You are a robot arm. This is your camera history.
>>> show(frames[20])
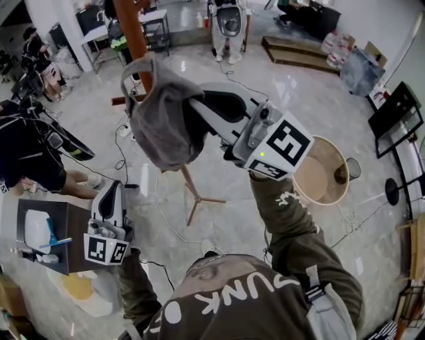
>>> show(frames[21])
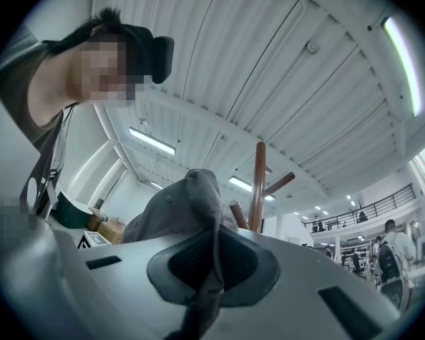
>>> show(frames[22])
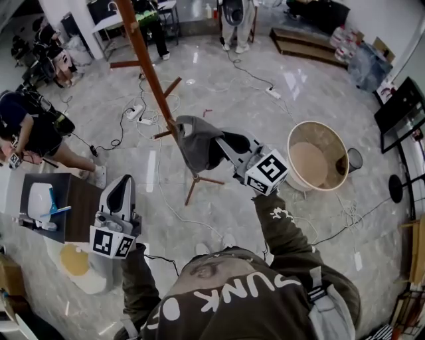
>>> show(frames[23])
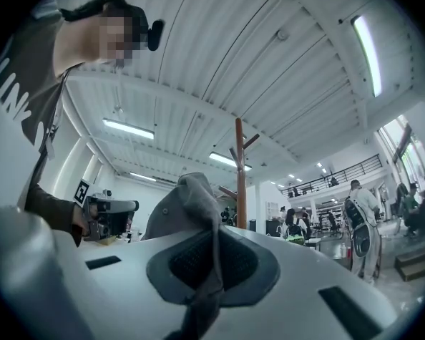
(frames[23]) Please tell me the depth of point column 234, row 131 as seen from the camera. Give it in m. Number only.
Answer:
2.09
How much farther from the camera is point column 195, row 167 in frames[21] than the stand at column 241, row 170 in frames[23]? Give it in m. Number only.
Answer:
2.49
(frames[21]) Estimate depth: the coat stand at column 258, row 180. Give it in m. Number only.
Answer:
0.27
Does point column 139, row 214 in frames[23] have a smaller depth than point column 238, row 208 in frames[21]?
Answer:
no
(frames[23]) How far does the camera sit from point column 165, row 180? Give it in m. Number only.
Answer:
5.03
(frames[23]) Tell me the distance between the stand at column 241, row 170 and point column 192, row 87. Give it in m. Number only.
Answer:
1.61
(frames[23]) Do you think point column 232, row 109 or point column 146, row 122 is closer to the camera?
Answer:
point column 232, row 109
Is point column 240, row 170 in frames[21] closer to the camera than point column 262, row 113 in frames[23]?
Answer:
no
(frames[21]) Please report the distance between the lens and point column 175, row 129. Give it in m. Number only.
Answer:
2.00
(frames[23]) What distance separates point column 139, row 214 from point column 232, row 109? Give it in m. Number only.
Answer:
5.81
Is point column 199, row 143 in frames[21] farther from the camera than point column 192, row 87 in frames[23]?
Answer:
yes
